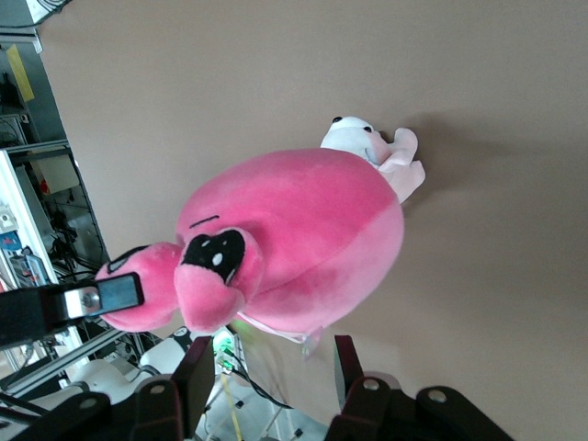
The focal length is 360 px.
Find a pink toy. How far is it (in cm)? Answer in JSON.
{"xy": [288, 238], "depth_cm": 19.1}
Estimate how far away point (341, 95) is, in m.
0.603
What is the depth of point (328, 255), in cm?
19.4
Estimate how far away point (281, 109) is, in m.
0.689
